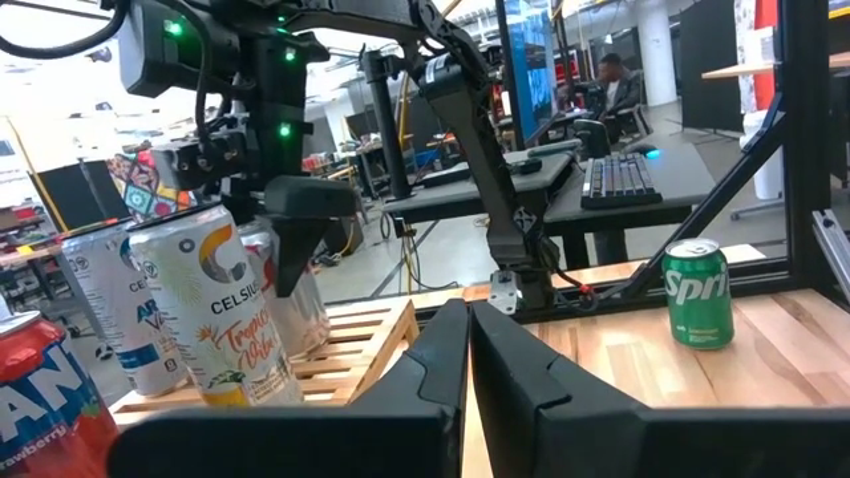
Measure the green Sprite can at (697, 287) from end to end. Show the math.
Physical size ≈ 13.2 cm
Edge pixels: (692, 238), (704, 350)
Apparent size = √((704 - 692)² + (350 - 238)²) = 113 px
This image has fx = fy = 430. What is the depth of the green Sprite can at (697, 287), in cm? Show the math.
Depth = focal length · physical size / apparent size = 430 · 13.2 / 113 = 50.2 cm
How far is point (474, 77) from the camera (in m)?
0.518
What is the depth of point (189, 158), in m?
0.301
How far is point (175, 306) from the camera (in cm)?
24.1
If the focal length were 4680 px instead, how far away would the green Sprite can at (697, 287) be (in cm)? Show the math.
Depth = focal length · physical size / apparent size = 4680 · 13.2 / 113 = 546.7 cm
